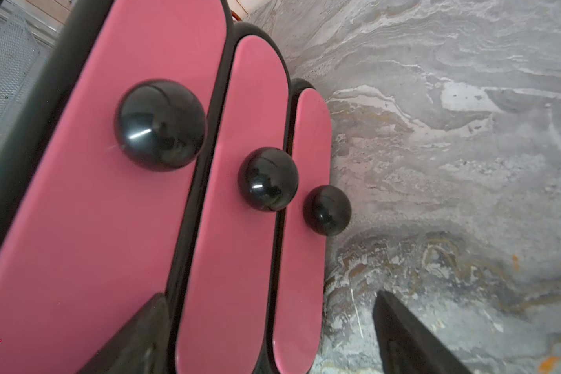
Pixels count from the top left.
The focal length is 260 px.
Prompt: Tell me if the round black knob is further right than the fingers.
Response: No.

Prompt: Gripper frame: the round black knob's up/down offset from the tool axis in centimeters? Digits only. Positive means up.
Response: 5.9

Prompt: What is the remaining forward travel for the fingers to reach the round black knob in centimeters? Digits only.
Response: 1.8

